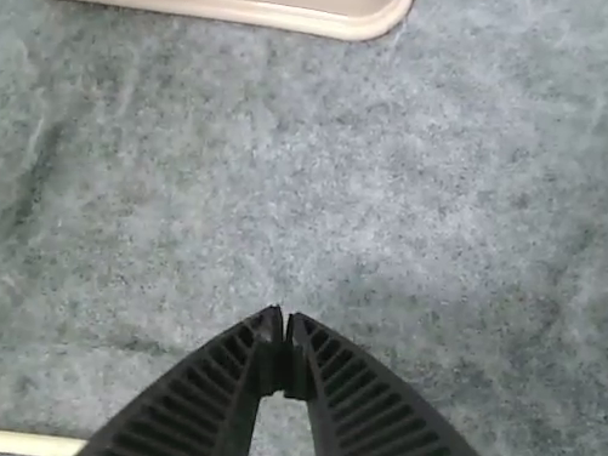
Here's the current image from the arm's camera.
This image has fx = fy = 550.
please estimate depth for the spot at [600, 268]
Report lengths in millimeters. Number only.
149
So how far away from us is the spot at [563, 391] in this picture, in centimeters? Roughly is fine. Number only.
14
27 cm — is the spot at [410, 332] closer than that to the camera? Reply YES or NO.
YES
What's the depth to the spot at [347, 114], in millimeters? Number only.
175
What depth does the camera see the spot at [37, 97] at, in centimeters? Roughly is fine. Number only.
19
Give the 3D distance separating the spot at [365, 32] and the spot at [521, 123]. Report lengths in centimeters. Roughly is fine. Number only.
6
